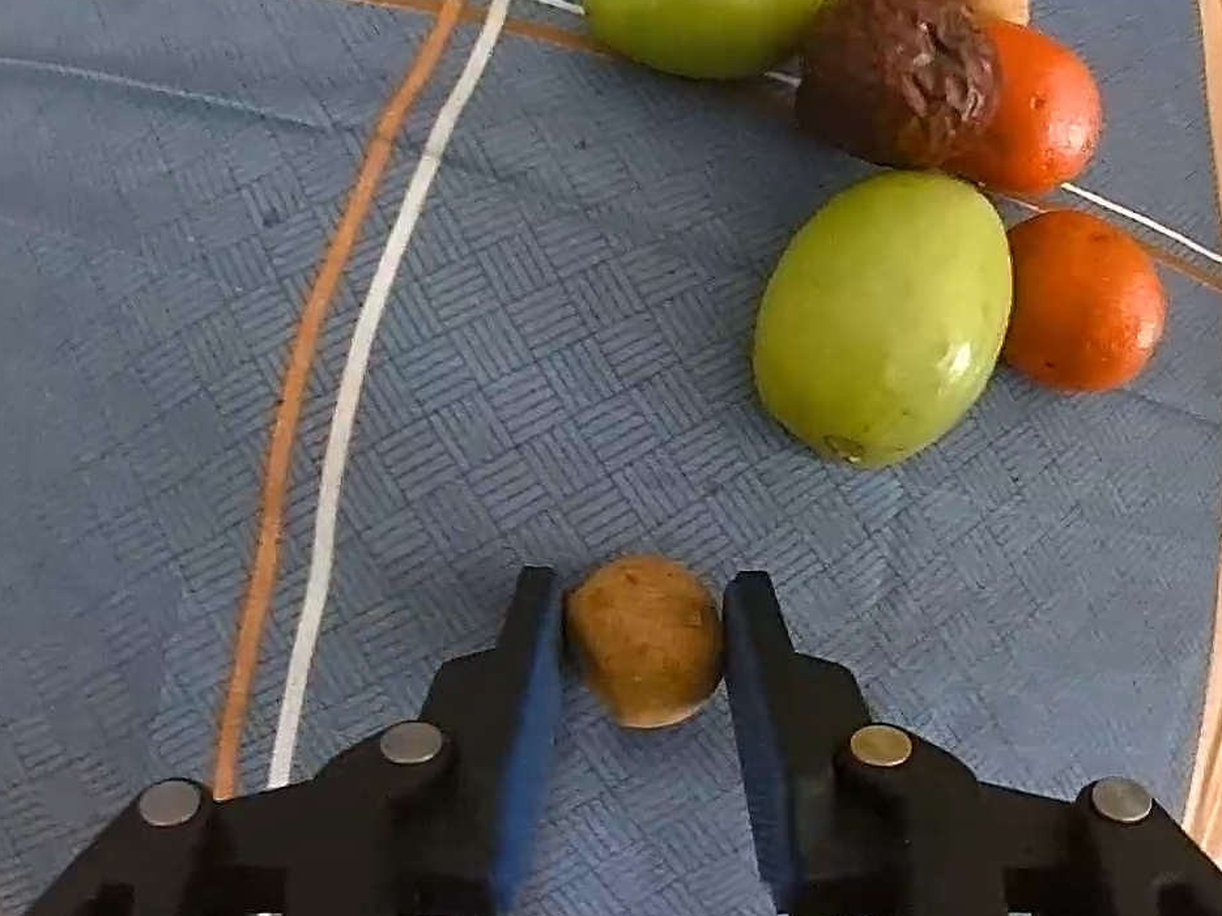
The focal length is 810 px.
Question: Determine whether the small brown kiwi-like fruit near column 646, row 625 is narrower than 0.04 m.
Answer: Yes

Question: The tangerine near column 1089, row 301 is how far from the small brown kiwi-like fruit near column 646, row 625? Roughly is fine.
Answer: About 0.09 m

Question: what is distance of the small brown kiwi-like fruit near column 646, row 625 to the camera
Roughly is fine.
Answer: About 0.11 m

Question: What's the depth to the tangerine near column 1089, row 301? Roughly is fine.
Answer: About 0.13 m

